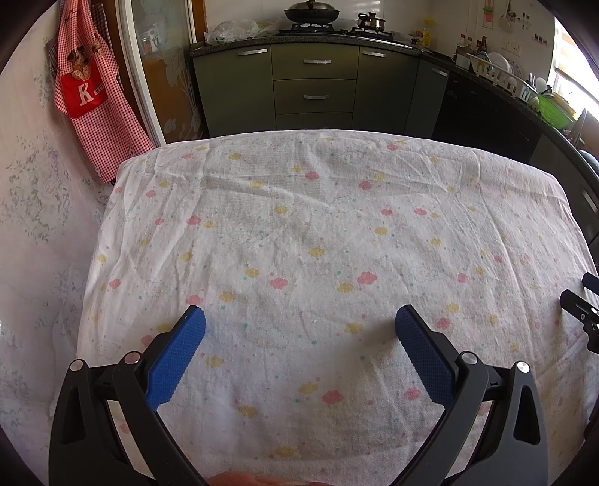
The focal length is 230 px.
The camera's distance to the surface at (334, 56) is greater than its distance to the surface at (305, 366) by 78.7 centimetres.
For the surface at (264, 424) versus the surface at (163, 301), the deeper object is the surface at (163, 301).
In this image, the depth of the surface at (214, 231) is roughly 14.3 centimetres.
The depth of the surface at (367, 75) is 98.0 centimetres.
